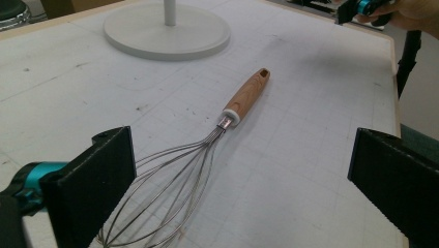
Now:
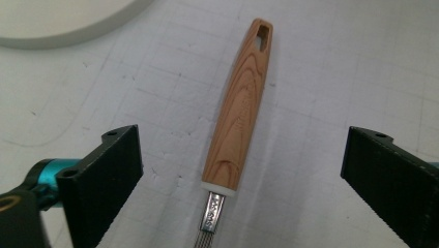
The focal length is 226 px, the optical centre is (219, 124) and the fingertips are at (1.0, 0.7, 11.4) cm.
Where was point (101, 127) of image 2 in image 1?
[169, 90]
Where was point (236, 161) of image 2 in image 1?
[243, 105]
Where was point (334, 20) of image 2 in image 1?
[303, 80]
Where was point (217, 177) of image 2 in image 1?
[232, 107]
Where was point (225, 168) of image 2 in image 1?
[237, 105]
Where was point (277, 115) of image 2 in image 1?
[267, 107]
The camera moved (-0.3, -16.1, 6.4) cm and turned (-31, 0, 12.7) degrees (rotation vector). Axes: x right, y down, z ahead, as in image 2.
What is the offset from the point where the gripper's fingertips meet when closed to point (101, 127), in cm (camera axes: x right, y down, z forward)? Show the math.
Same point in image 1: (169, 90)
Lens distortion: small
With the camera's turn undone = (169, 90) rotated by (31, 0, -12.7) degrees = (132, -44)
Shift in y = -44 - 127 = -171 px
Pixels from centre = -44 - 124 = -168 px
Depth = (focal length * move down - pixels from centre * move ahead) / shift = (226 * (-16.1) - (-168) * 6.4) / (-171) = (-3638.6 - (-1075.2)) / (-171) = -2563.4 / (-171) = 15.0 cm
Right of the camera = (x - centre x) * depth / focal length = (101 - 219) * 15.0 / 226 = -7.8 cm
Down from the camera = (y - centre y) * depth / focal length = (127 - 124) * 15.0 / 226 = 0.2 cm
Offset = (right, down, depth) - fingertips = (-7.8, 0.2, 15.0) - (1.0, 0.7, 11.4) = (-8.8, -0.5, 3.6) cm
Between the fingers? no
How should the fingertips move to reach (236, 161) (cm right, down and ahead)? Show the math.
Same point in image 1: (243, 105)
Lens distortion: small
With the camera's turn undone = (243, 105) rotated by (31, 0, -12.7) degrees = (227, -45)
Shift in y = -45 - 161 = -206 px
Pixels from centre = -45 - 124 = -169 px
Depth = (focal length * move down - pixels from centre * move ahead) / shift = (226 * (-16.1) - (-169) * 6.4) / (-206) = (-3638.6 - (-1081.6)) / (-206) = -2557 / (-206) = 12.4 cm
Right of the camera = (x - centre x) * depth / focal length = (236 - 219) * 12.4 / 226 = 0.9 cm
Down from the camera = (y - centre y) * depth / focal length = (161 - 124) * 12.4 / 226 = 2.0 cm
Offset = (right, down, depth) - fingertips = (0.9, 2.0, 12.4) - (1.0, 0.7, 11.4) = (-0.1, 1.3, 1.0) cm
Between the fingers? maybe
